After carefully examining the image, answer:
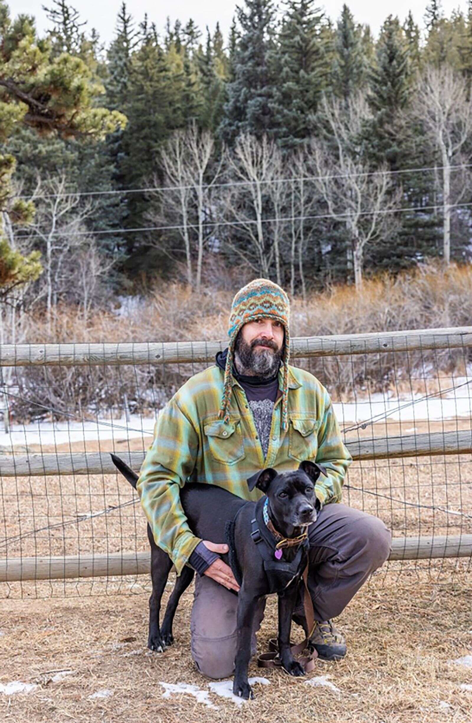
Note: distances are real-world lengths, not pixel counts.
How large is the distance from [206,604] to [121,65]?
38057mm

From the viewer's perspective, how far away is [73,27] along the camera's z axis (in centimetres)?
3772

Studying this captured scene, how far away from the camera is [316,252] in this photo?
3303cm

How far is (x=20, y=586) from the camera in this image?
447 cm

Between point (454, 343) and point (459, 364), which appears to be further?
point (459, 364)

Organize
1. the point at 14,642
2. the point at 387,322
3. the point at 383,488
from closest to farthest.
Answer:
1. the point at 14,642
2. the point at 383,488
3. the point at 387,322

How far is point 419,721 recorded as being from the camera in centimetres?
260

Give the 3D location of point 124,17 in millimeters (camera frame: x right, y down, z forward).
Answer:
(-6105, -18932, 40031)

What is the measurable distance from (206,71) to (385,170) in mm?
15911

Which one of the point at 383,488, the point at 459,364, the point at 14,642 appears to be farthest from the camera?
the point at 459,364

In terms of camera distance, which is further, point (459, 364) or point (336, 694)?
point (459, 364)

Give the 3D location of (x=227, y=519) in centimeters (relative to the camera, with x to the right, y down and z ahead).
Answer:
(-3, 68, 312)

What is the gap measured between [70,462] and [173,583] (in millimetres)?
944

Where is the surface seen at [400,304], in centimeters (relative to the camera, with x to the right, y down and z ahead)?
(485, -168, 2144)

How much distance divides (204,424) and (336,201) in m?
30.4

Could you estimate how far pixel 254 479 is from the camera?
287 centimetres

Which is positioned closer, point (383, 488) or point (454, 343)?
point (454, 343)

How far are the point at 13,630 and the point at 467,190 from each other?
3218cm

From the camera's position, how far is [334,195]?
32219mm

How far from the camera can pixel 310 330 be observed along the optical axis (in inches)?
808

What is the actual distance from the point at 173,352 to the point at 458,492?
3.78 m

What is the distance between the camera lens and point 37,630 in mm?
3631

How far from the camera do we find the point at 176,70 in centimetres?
3744
